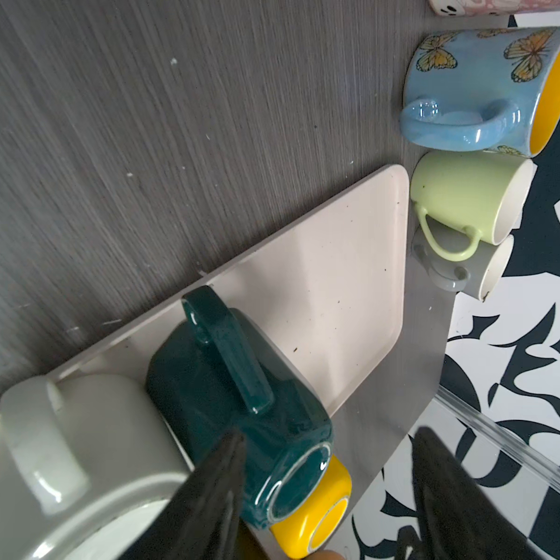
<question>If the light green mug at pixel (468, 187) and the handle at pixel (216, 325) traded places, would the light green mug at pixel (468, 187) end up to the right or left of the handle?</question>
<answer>left</answer>
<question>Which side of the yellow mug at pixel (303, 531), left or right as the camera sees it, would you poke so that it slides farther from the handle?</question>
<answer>left</answer>
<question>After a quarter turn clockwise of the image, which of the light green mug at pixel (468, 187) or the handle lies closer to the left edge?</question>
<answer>the handle</answer>
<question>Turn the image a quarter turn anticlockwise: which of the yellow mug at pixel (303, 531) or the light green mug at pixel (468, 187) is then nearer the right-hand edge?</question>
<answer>the yellow mug</answer>
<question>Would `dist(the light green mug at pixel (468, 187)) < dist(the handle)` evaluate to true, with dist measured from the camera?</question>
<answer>no</answer>
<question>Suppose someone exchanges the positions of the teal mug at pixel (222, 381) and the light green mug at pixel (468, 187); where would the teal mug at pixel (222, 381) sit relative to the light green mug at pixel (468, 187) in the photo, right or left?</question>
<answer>right</answer>
